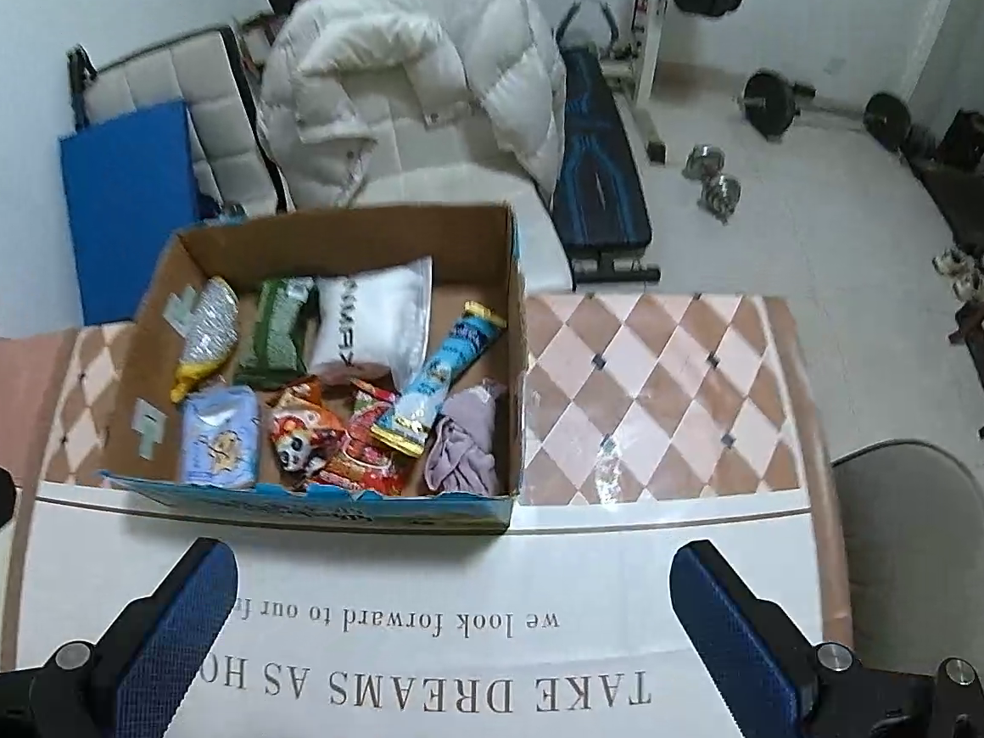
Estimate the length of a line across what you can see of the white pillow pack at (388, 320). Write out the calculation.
Physical span ≈ 9.8 cm
Endpoints: (320, 314), (429, 325)
Span in pixels = sqrt((429 - 320)^2 + (325 - 314)^2) = 110 px
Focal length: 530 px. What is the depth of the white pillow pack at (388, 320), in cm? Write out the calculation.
Distance from the camera = focal length * physical span / span in pixels = 530 * 9.8 / 110 = 47.2 cm
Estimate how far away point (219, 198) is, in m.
1.051
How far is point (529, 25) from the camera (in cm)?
78.1
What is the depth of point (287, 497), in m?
0.340
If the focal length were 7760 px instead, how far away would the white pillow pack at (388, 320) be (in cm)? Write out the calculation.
Distance from the camera = focal length * physical span / span in pixels = 7760 * 9.8 / 110 = 691.3 cm
